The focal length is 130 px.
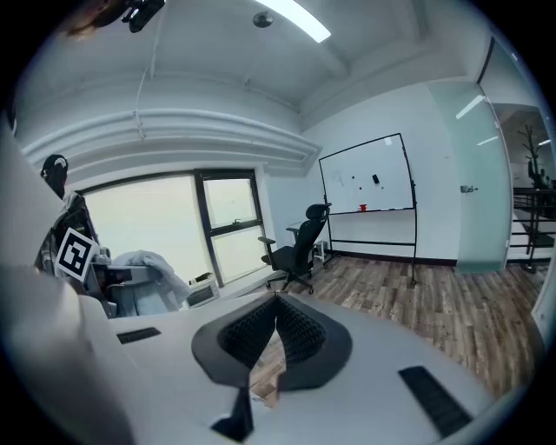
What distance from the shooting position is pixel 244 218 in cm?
207.9

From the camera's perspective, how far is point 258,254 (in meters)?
2.22

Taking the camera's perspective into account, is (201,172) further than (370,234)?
No

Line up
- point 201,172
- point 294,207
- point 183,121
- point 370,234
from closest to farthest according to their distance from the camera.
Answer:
point 183,121
point 201,172
point 370,234
point 294,207

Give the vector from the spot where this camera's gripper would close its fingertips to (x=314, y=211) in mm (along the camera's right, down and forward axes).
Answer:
(336, -175, 1075)

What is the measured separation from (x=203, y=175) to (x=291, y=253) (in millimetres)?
1604

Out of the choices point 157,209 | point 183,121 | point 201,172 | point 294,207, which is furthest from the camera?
point 294,207

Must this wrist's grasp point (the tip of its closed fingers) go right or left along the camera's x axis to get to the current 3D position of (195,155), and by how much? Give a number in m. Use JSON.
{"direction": "left", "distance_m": 0.982}

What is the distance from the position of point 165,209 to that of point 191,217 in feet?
1.18

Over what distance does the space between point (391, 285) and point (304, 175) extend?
2.37m

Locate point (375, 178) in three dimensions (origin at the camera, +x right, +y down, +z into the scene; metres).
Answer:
(1.232, -0.586, 1.392)

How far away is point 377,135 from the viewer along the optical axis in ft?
4.67

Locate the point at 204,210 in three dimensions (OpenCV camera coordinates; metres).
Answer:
(-0.984, -0.189, 1.621)

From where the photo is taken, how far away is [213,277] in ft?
5.02

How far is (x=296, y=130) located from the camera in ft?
7.72

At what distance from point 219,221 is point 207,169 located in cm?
75.2

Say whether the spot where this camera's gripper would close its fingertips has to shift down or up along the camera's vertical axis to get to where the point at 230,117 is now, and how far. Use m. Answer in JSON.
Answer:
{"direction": "up", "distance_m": 1.127}

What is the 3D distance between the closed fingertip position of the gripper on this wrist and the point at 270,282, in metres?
1.93

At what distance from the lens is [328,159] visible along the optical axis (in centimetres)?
182.7

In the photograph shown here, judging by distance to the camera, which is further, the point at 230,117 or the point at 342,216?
the point at 342,216

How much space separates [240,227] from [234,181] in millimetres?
732

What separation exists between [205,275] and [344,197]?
87.41 inches

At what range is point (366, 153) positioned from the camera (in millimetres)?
1408

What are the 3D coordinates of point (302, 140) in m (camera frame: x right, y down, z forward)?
(0.375, -1.297, 1.799)

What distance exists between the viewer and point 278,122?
6.793ft

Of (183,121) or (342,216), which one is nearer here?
(183,121)

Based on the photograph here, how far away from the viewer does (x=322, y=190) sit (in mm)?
2343
